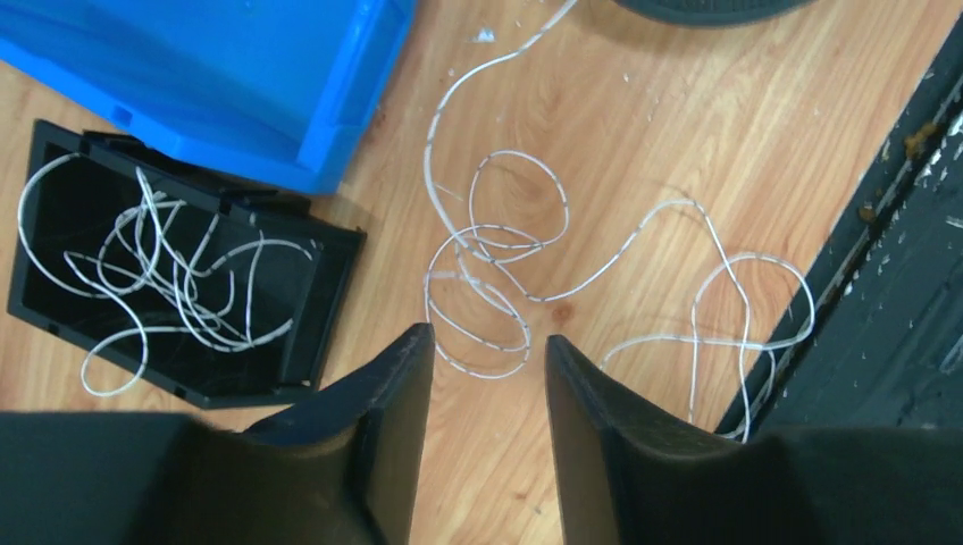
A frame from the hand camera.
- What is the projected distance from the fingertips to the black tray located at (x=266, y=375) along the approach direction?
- 7 centimeters from the fingertips.
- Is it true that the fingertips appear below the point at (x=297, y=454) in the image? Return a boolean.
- False.
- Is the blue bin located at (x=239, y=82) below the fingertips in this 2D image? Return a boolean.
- False.
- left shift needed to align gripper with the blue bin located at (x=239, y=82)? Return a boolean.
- true
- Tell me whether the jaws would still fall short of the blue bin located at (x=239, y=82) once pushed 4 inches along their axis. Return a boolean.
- true
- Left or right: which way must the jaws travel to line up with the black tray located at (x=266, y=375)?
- From what I can see, left.
